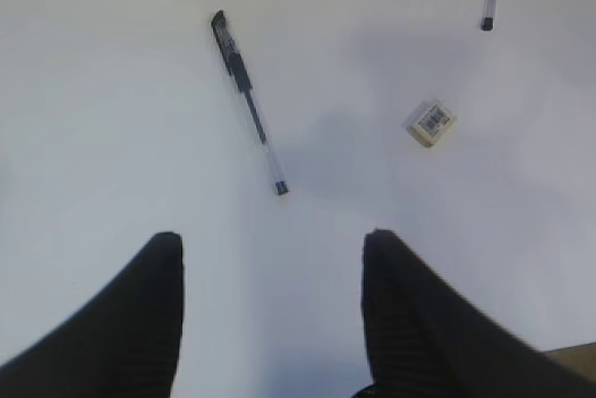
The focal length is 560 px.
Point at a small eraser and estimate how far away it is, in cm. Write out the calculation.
Position in the image: (435, 120)
Edge pixels: (417, 140), (445, 107)
Span in pixels = √((445 − 417)² + (140 − 107)²) = 43 px
Physical span ≈ 3.5 cm
Distance from the camera = focal length × physical span / span in pixels = 560 × 3.5 / 43 = 45.6 cm
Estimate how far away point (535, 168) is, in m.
0.443
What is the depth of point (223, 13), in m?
0.443
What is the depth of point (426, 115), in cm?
43.2
